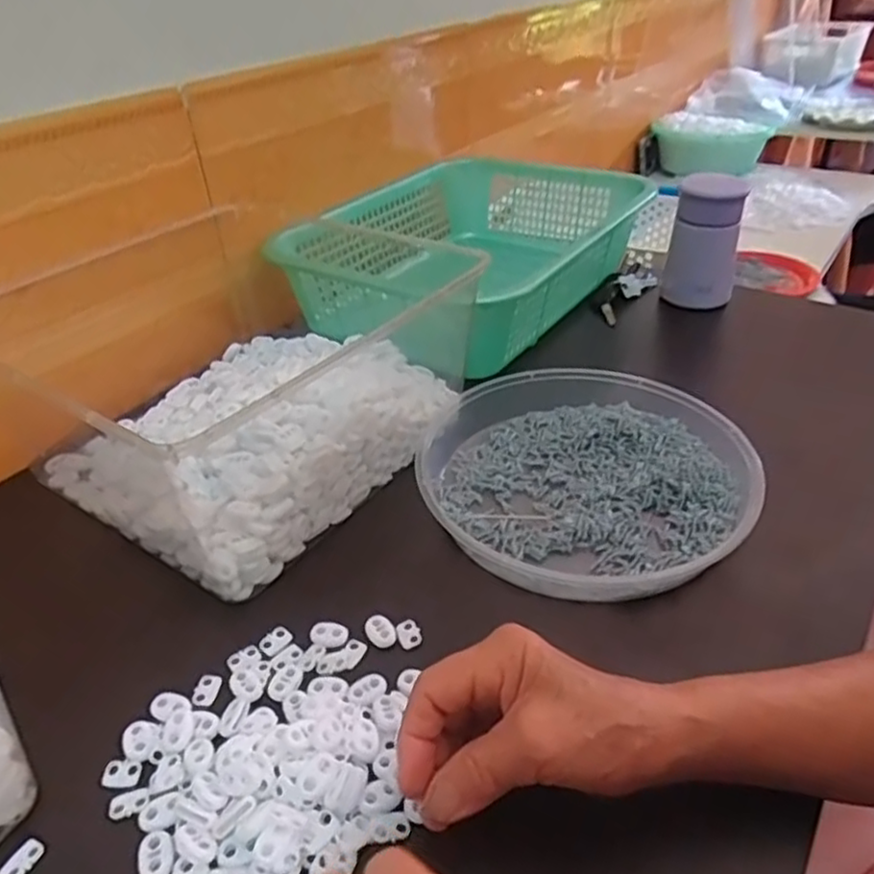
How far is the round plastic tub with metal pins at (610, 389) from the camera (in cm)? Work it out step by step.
Opposite edges: (413, 468), (766, 488)
Real size ≈ 25.6 cm
Size in the image = √((766 - 413)² + (488 - 468)²) = 354 px
Focal length ≈ 690 px
Depth = focal length · real size / size in the image = 690 · 25.6 / 354 = 49.9 cm
